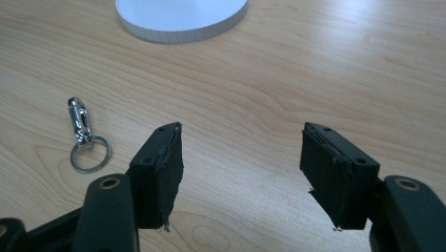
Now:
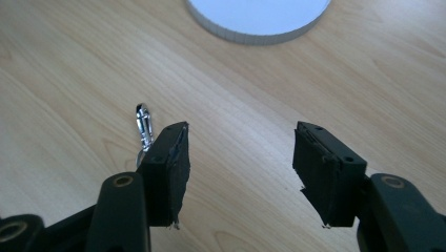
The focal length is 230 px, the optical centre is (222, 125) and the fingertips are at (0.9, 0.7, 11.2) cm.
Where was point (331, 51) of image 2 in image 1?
[260, 35]
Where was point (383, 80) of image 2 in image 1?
[311, 46]
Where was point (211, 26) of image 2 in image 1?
[146, 33]
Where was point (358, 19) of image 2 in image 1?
[276, 11]
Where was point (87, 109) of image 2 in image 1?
[18, 122]
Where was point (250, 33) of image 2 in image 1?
[181, 29]
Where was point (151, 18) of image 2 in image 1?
[91, 40]
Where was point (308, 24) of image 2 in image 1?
[235, 15]
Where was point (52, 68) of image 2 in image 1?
out of view
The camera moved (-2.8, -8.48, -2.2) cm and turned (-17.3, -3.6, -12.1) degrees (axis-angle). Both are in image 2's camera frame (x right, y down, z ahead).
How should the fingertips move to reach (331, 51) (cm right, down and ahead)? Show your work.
Same point in image 1: (260, 35)
Lens distortion: small
With the camera's turn undone = (260, 35) rotated by (17.3, 3.6, 12.1) degrees = (314, -46)
Shift in y = -46 − 51 = -97 px
Pixels from centre = -46 − 125 = -171 px
Depth = (focal length × move down − pixels from centre × move ahead) ÷ shift = (230 × (-8.48) − (-171) × (-2.2)) ÷ (-97) = (-1950.4 − 376.2) ÷ (-97) = -2326.6 ÷ (-97) = 24.0 cm
Right of the camera = (x − centre x) × depth ÷ focal length = (331 − 222) × 24.0 ÷ 230 = 11.4 cm
Down from the camera = (y − centre y) × depth ÷ focal length = (51 − 125) × 24.0 ÷ 230 = -7.7 cm
From the fingertips = (right, down, depth) − fingertips = (11.4, -7.7, 24.0) − (0.9, 0.7, 11.2) = (10.5, -8.4, 12.8) cm
Would closing now pinch that exact spot? no
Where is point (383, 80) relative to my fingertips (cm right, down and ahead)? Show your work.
Same point in image 1: (311, 46)
Lens distortion: small
With the camera's turn undone = (311, 46) rotated by (17.3, 3.6, 12.1) degrees = (370, -19)
Shift in y = -19 − 80 = -99 px
Pixels from centre = -19 − 125 = -144 px
Depth = (focal length × move down − pixels from centre × move ahead) ÷ shift = (230 × (-8.48) − (-144) × (-2.2)) ÷ (-99) = (-1950.4 − 316.8) ÷ (-99) = -2267.2 ÷ (-99) = 22.9 cm
Right of the camera ≈ 16.2 cm
Down from the camera ≈ -4.6 cm
From the fingertips = (right, down, depth) − fingertips = (16.2, -4.6, 22.9) − (0.9, 0.7, 11.2) = (15.3, -5.3, 11.7) cm
Would closing now pinch that exact spot? no
